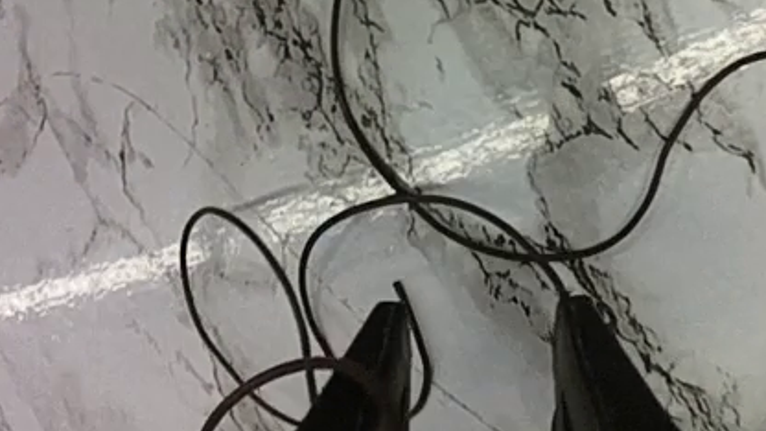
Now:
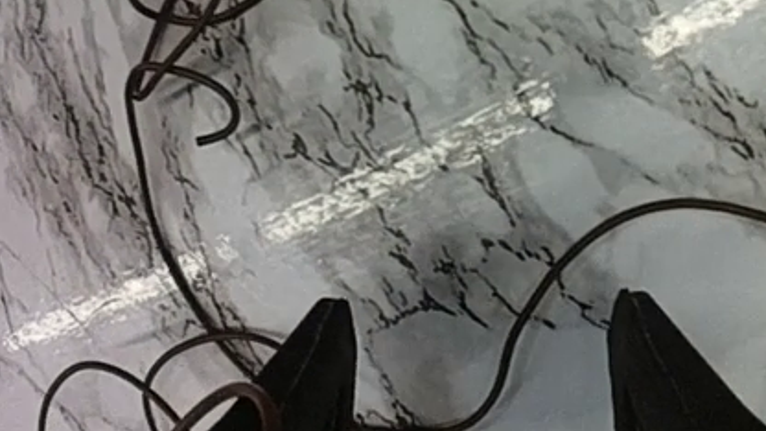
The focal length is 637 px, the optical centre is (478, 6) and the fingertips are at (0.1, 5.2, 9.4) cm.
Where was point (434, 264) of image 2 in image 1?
[599, 93]
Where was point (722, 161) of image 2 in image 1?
out of view
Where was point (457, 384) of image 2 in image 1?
[605, 204]
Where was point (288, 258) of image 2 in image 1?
[467, 91]
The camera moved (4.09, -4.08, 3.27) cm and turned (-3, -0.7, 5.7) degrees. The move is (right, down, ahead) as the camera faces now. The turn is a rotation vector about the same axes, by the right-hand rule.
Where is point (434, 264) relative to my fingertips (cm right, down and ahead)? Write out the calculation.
In image 1: (599, 93)
Lens distortion: large, but it has little effect on this depth
Corrected for the turn = (599, 93) rotated by (3, 0.7, -5.7) degrees = (613, 47)
Parallax in y = 47 - 264 = -217 px
Pixels from centre = 47 - 6 = 41 px
Depth = (focal length * move down - pixels from centre * move ahead) / parallax = (637 * (-4.08) - 41 * 3.27) / (-217) = (-2598.96 - 134.07) / (-217) = -2733.03 / (-217) = 12.6 cm
Right of the camera: about -0.9 cm
Down from the camera: about 5.4 cm
From the fingertips = (right, down, depth) - fingertips = (-0.9, 5.4, 12.6) - (0.1, 5.2, 9.4) = (-1.0, 0.2, 3.2) cm
Between the fingers? no
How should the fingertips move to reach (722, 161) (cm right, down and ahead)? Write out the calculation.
In image 1: out of view, so can't triangulate
Estimated depth: about 11.0 cm
Right of the camera: about 4.5 cm
Down from the camera: about 2.9 cm
From the fingertips = (right, down, depth) - fingertips = (4.5, 2.9, 11.0) - (0.1, 5.2, 9.4) = (4.4, -2.3, 1.6) cm
Between the fingers? no
